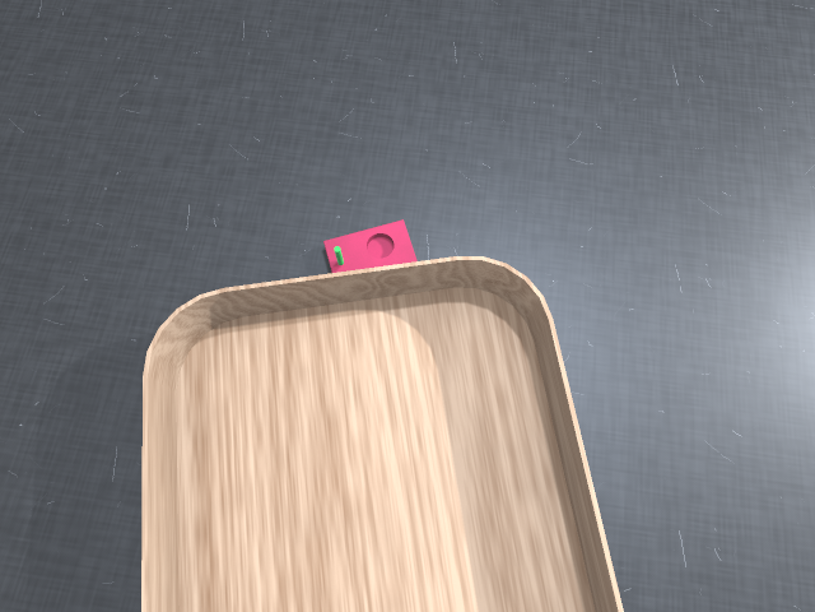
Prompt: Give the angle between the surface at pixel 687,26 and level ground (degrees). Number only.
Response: 0

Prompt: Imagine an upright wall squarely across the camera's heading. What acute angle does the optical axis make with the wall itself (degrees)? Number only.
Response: 20

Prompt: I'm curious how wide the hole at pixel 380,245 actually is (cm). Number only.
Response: 2

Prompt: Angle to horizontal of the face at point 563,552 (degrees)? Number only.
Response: 0

